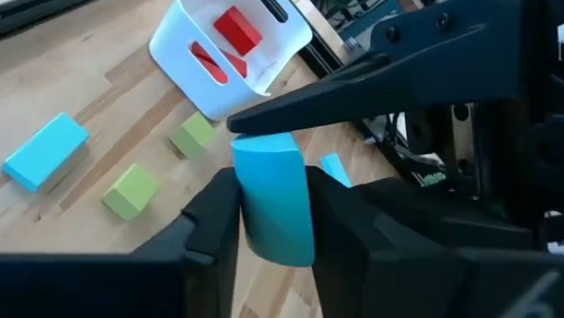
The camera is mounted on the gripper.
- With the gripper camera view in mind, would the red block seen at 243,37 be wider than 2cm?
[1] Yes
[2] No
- 1
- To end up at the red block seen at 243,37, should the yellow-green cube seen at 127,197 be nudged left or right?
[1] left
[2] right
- 2
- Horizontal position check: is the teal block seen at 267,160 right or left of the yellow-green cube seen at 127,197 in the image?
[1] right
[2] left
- 1
